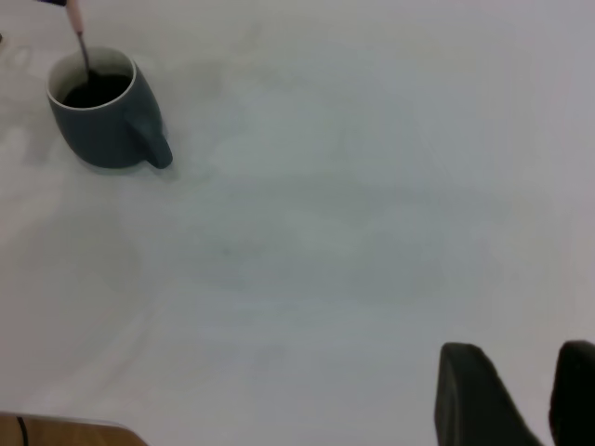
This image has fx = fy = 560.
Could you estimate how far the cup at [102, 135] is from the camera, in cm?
53 cm

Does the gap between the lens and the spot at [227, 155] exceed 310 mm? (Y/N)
Y

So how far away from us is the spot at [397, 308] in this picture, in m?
0.50 m

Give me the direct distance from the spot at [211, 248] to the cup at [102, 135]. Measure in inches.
6 in

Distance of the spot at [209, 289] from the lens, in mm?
512 mm

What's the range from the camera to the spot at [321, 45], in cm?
66 cm

